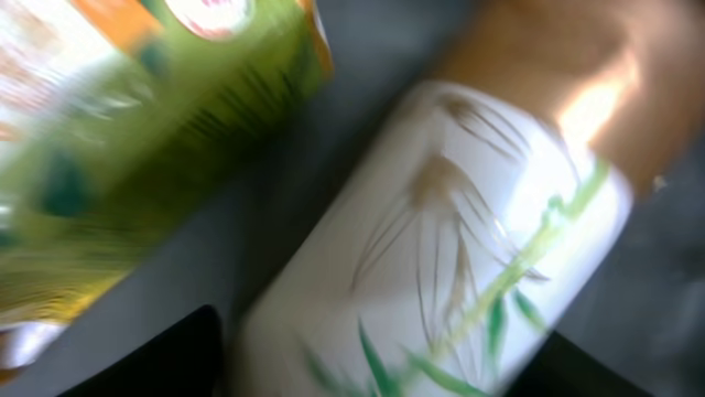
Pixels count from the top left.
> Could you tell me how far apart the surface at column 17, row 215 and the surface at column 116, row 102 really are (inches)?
1
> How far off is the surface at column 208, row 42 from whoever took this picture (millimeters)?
75
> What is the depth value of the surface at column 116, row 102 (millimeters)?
71
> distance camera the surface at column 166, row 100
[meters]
0.08
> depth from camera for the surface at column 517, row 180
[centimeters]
6
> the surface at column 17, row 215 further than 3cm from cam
Yes
